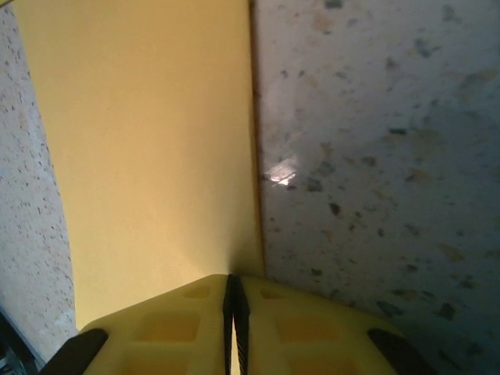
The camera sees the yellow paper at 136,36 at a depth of 9 cm.
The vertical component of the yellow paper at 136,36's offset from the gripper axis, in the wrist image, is 6 cm up.
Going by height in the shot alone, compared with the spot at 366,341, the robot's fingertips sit higher.
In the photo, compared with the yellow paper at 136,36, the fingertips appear lower.
